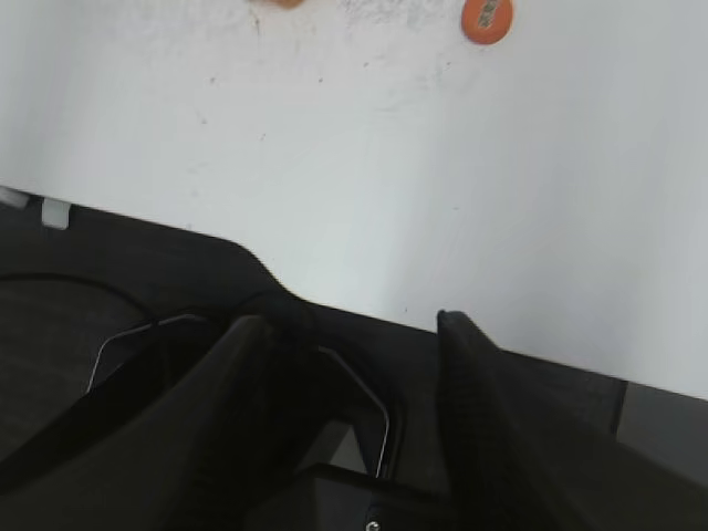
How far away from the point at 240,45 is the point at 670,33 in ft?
0.804

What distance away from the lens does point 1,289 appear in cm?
95.9

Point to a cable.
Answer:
(113, 290)

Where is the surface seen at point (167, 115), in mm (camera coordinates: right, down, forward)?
(-117, -80, 338)

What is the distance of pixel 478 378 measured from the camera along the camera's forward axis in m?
0.090

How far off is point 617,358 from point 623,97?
14.1cm

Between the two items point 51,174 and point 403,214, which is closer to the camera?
point 403,214

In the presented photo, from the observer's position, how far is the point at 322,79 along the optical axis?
1.069 ft

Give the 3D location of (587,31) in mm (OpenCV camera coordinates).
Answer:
(129, -119, 305)

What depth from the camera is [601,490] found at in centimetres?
6.1

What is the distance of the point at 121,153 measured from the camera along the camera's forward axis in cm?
33.9

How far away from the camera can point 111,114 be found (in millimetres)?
343

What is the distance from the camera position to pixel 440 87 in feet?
1.032

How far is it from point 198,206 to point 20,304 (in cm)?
80.7

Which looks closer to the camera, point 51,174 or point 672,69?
point 672,69

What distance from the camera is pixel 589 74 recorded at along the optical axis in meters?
0.303

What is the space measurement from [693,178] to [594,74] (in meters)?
0.076
